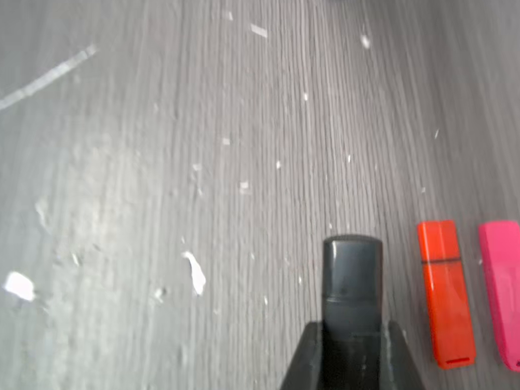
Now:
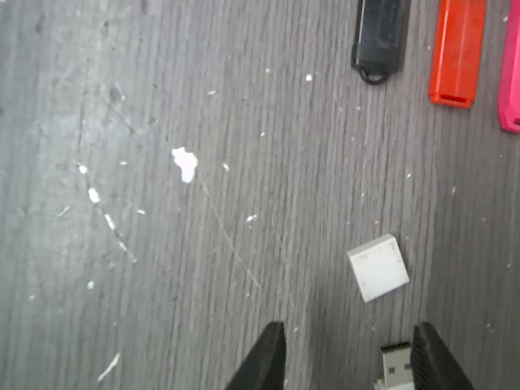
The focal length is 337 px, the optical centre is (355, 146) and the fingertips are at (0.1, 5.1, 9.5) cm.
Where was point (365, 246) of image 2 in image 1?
out of view
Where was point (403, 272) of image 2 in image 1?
out of view
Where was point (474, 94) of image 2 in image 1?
[474, 351]
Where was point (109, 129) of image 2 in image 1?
out of view
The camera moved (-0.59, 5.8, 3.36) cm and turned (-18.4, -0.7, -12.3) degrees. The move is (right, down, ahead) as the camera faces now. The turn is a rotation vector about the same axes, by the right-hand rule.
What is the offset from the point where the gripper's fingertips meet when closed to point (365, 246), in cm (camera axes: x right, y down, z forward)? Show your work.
Match in image 1: out of view, so can't triangulate
Depth by eye ≈ 12.1 cm
Right of the camera ≈ 0.3 cm
Down from the camera ≈ 3.4 cm
Offset = (right, down, depth) - fingertips = (0.3, 3.4, 12.1) - (0.1, 5.1, 9.5) = (0.2, -1.7, 2.6) cm
Between the fingers? no
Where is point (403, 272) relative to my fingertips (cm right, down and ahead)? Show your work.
Match in image 1: out of view, so can't triangulate
Depth by eye ≈ 11.9 cm
Right of the camera ≈ 1.7 cm
Down from the camera ≈ 4.2 cm
Offset = (right, down, depth) - fingertips = (1.7, 4.2, 11.9) - (0.1, 5.1, 9.5) = (1.6, -0.9, 2.4) cm
Between the fingers? no
